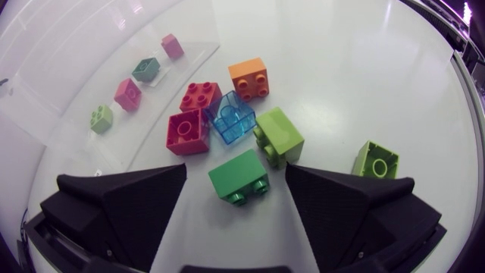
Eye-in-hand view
Question: What gripper opening do I need for the green brick located at <239, 180>?
A. 3.1 centimetres
B. 4.7 centimetres
Answer: A

Question: So how far is the lime hollow brick located at <101, 116> from the green brick located at <239, 180>?
A. 6.5 centimetres
B. 12.4 centimetres
C. 3.4 centimetres
D. 23.6 centimetres
Answer: B

Question: What is the distance between the camera and the lime hollow brick located at <101, 116>?
A. 20.7 centimetres
B. 11.4 centimetres
C. 67.6 centimetres
D. 37.4 centimetres
Answer: B

